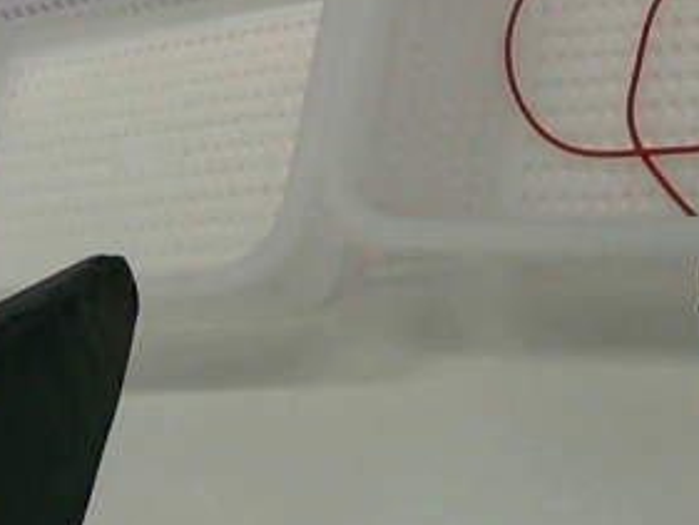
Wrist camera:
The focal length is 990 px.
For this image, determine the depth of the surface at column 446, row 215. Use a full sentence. The photo places the surface at column 446, row 215 at a depth of 42.9 cm.
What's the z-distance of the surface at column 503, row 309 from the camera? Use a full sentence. The surface at column 503, row 309 is at a depth of 43.6 cm.
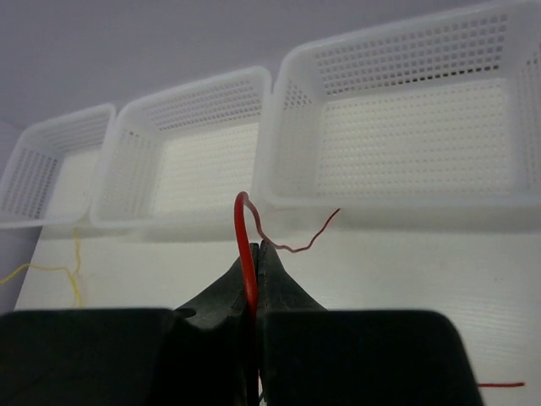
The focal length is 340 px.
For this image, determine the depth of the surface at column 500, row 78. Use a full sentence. The photo places the surface at column 500, row 78 at a depth of 45.9 cm.
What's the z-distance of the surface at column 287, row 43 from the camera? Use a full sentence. The surface at column 287, row 43 is at a depth of 50.3 cm.
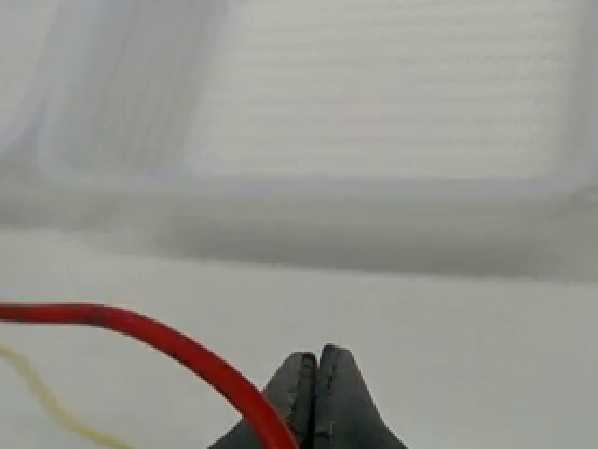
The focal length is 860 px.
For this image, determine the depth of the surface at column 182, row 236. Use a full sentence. The photo places the surface at column 182, row 236 at a depth of 59.4 cm.
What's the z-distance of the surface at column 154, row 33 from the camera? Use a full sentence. The surface at column 154, row 33 is at a depth of 61.1 cm.
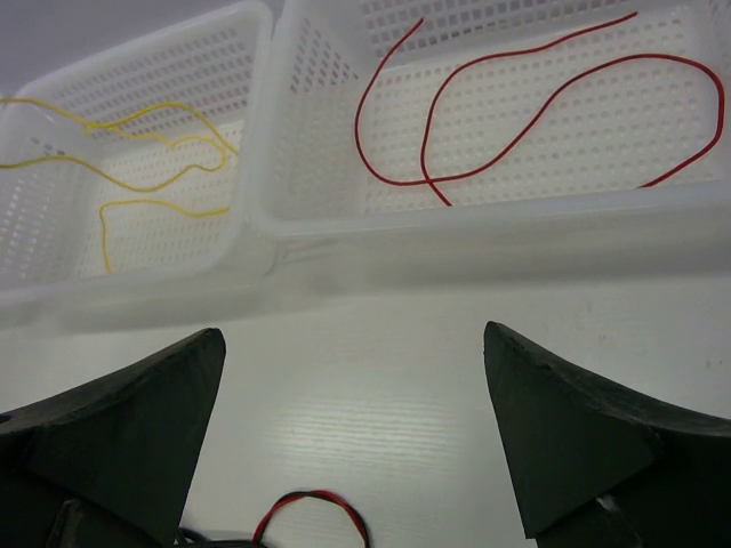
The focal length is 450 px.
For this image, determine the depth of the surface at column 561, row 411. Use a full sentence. The photo places the surface at column 561, row 411 at a depth of 9.1 cm.
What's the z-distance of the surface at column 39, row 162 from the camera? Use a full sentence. The surface at column 39, row 162 is at a depth of 50.5 cm.
